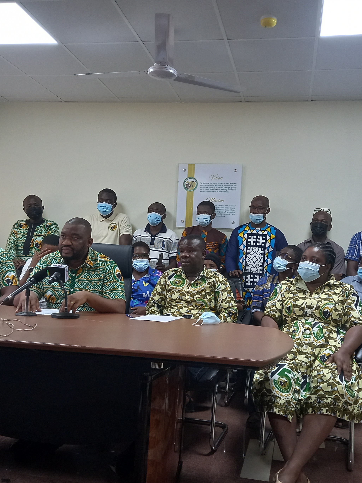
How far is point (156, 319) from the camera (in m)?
2.320
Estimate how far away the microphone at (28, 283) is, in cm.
203.9
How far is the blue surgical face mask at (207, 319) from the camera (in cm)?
220.7
